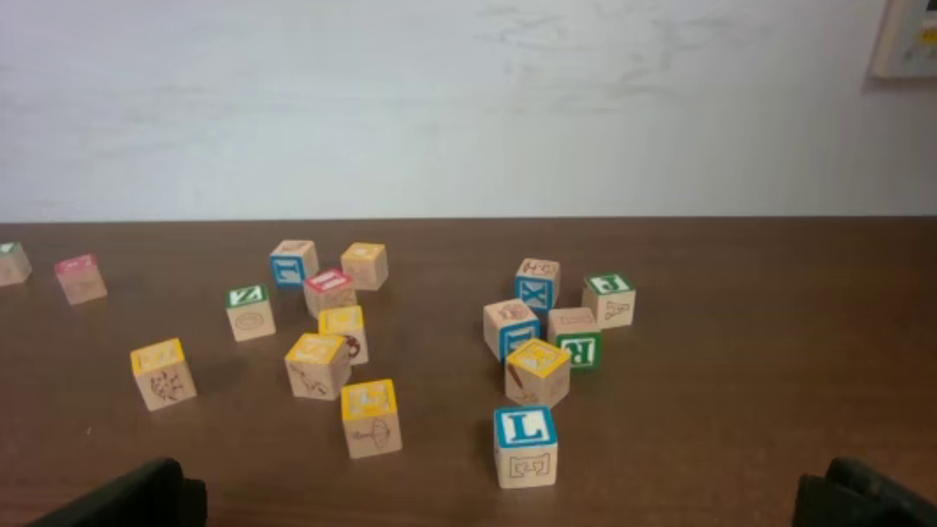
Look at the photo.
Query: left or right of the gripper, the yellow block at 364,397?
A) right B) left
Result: B) left
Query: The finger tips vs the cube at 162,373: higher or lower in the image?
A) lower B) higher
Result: A) lower
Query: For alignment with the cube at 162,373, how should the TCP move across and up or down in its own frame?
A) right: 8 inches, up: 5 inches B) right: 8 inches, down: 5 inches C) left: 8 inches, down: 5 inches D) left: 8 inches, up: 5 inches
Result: C) left: 8 inches, down: 5 inches
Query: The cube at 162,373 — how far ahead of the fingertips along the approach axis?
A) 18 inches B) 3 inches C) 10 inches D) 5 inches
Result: C) 10 inches
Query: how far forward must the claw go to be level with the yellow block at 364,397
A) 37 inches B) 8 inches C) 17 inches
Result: B) 8 inches
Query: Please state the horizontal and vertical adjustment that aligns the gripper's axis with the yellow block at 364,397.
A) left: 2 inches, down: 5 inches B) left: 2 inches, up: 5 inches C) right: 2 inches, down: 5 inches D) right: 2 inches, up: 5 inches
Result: A) left: 2 inches, down: 5 inches
